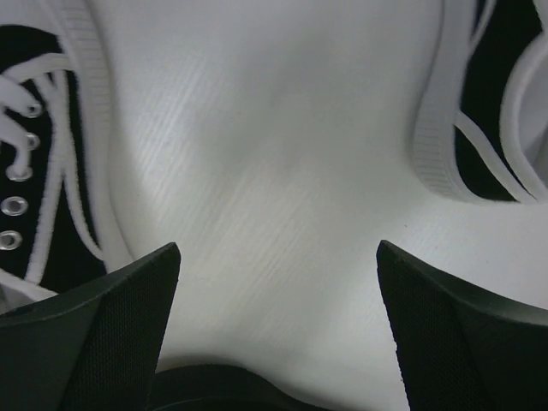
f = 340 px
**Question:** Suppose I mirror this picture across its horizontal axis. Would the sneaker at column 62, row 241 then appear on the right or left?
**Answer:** left

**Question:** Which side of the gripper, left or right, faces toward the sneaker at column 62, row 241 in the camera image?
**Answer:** left

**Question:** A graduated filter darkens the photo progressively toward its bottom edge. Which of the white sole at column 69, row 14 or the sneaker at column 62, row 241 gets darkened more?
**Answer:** the sneaker

